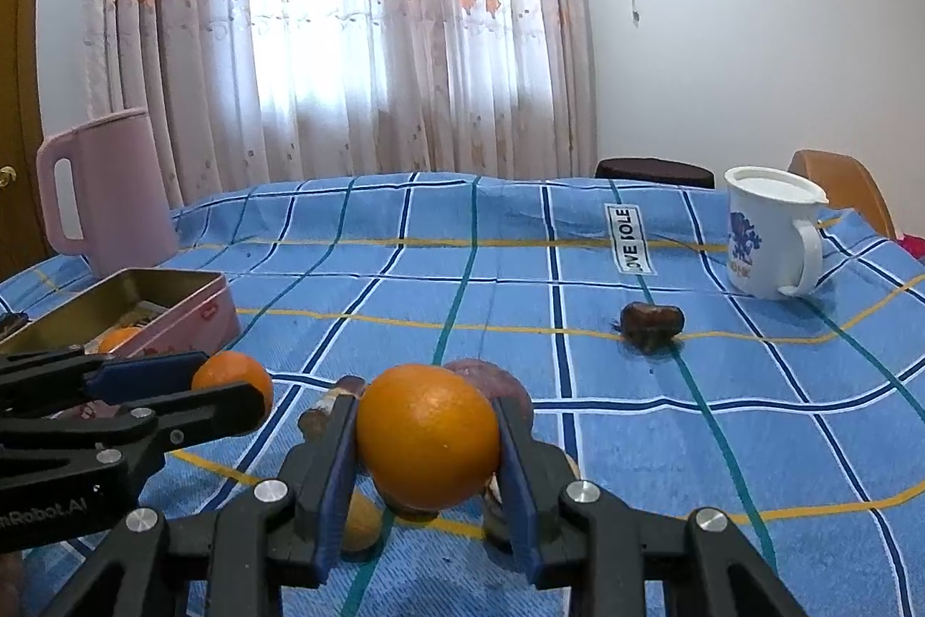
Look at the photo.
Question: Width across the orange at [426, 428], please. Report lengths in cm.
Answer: about 3.3cm

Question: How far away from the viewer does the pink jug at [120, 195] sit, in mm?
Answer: about 459mm

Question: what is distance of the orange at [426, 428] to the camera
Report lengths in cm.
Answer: about 9.5cm

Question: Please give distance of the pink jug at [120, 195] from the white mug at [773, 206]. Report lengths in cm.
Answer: about 69.2cm

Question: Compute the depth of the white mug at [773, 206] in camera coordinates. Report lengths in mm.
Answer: about 255mm

